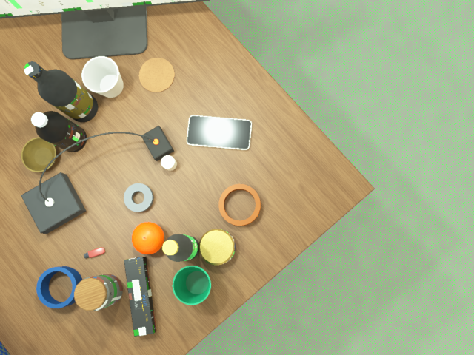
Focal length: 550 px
Input: I'd like to know which is nearer the camera: the bowl at 38,154 or point 454,114. Tell me briefly.
Output: The bowl at 38,154.
Input: What's the depth of the can at 216,246 in this frame, in m? Tell me briefly.
Output: About 1.28 metres from the camera.
Input: How far does the cylinder at 169,163 lie from the point of view of this shot, in m? Answer in a sentence.
Output: It's 1.31 metres away.
Input: Tell me how far into the scene point 472,115 sits, measured from the camera. Give it in m. Tell me briefly.
Output: Depth: 2.16 metres.
Input: Looking at this photo, what's the depth of point 68,134, in m? Answer in a sentence.
Output: Point 68,134 sits about 1.25 metres away.
Input: whats closer to the camera point 156,26 or point 58,97
Answer in a sentence.
Output: Point 58,97 is nearer the lens.
